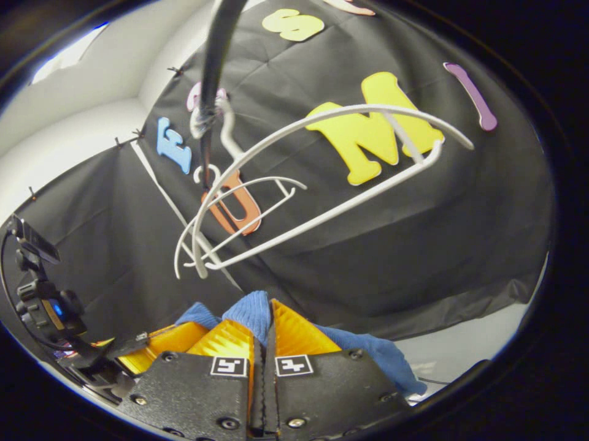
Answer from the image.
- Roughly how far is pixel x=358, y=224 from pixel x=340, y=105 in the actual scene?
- about 0.426 m
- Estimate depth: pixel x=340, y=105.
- about 0.468 m
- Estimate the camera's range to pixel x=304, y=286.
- about 0.868 m
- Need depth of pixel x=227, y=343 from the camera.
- about 0.079 m
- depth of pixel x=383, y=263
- about 0.663 m
